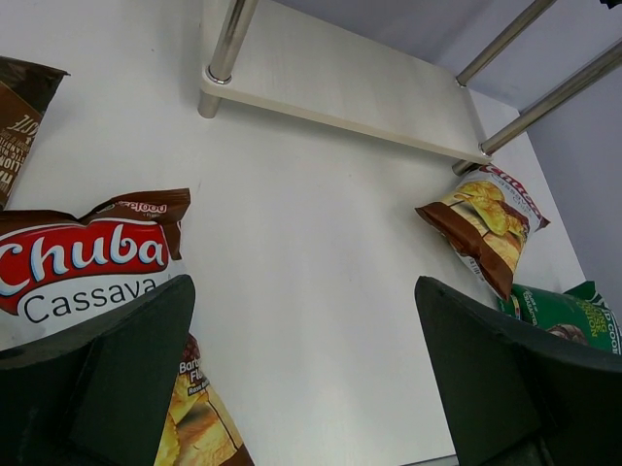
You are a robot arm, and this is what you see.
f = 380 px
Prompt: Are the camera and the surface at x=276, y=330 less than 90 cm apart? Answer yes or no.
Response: Yes

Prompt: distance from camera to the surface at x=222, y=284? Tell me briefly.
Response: About 40.8 cm.

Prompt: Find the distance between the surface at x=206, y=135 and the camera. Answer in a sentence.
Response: It's about 47.9 cm away.

